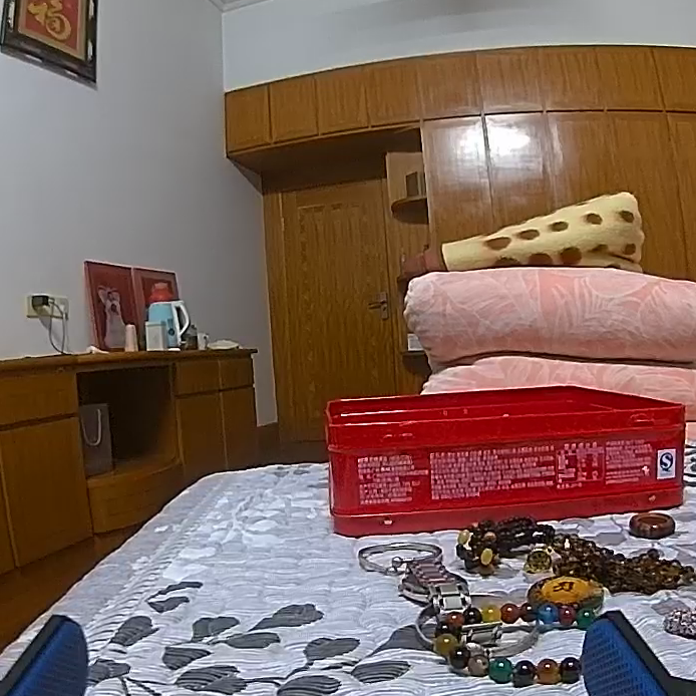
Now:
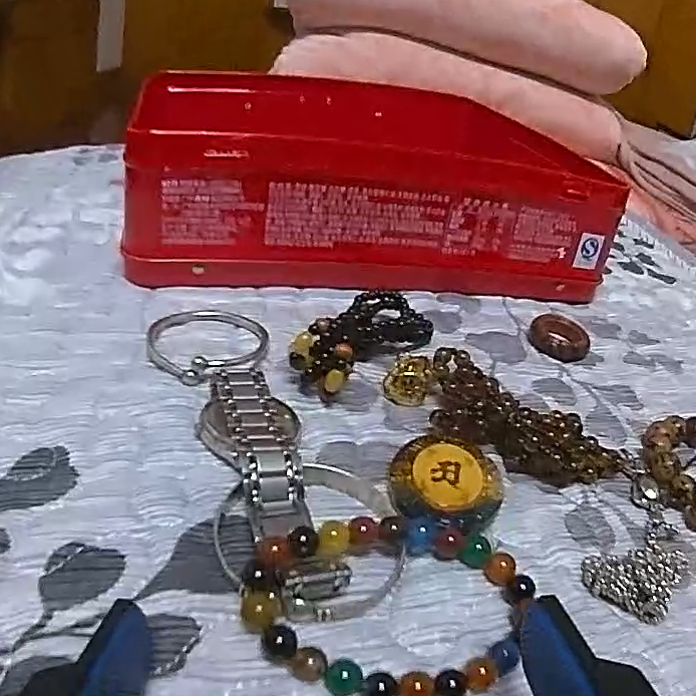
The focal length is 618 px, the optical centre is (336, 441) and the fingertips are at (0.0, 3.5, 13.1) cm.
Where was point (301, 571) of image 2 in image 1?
[472, 627]
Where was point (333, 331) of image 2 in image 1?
[482, 528]
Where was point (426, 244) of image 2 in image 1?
[545, 484]
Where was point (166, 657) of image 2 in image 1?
[388, 674]
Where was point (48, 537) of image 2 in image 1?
[306, 636]
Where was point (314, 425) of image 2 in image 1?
[477, 586]
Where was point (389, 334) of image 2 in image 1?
[525, 540]
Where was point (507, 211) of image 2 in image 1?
[597, 447]
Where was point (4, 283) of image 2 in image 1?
[245, 537]
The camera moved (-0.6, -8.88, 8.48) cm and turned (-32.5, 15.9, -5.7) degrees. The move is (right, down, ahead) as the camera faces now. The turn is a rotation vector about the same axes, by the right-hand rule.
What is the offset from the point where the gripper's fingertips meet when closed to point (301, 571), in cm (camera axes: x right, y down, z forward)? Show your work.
Match in image 1: (472, 627)
Lens distortion: small
Without the rotation = (472, 627) rotated by (32.5, -15.9, 5.7) degrees = (293, 268)
Shift in y = 268 − 571 = -303 px
Pixels from centre = 268 − 441 = -173 px
Depth = (focal length × move down − pixels from centre × move ahead) ÷ shift = (618 × (-8.88) − (-173) × 8.48) ÷ (-303) = (-5487.84 − (-1467.04)) ÷ (-303) = -4020.8 ÷ (-303) = 13.3 cm
Right of the camera = (x − centre x) × depth ÷ focal length = (301 − 336) × 13.3 ÷ 618 = -0.8 cm
Down from the camera = (y − centre y) × depth ÷ focal length = (571 − 441) × 13.3 ÷ 618 = 2.8 cm
From the fingertips = (right, down, depth) − fingertips = (-0.8, 2.8, 13.3) − (0.0, 3.5, 13.1) = (-0.8, -0.7, 0.2) cm
Between the fingers? yes
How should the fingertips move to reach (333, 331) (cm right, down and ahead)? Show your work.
Match in image 1: (482, 528)
Lens distortion: small
Without the rotation = (482, 528) rotated by (32.5, -15.9, 5.7) degrees = (317, 167)
Shift in y = 167 − 331 = -164 px
Pixels from centre = 167 − 441 = -274 px
Depth = (focal length × move down − pixels from centre × move ahead) ÷ shift = (618 × (-8.88) − (-274) × 8.48) ÷ (-164) = (-5487.84 − (-2323.52)) ÷ (-164) = -3164.32 ÷ (-164) = 19.3 cm
Right of the camera = (x − centre x) × depth ÷ focal length = (333 − 336) × 19.3 ÷ 618 = -0.1 cm
Down from the camera = (y − centre y) × depth ÷ focal length = (331 − 441) × 19.3 ÷ 618 = -3.4 cm
From the fingertips = (right, down, depth) − fingertips = (-0.1, -3.4, 19.3) − (0.0, 3.5, 13.1) = (-0.1, -6.9, 6.2) cm
Between the fingers? no
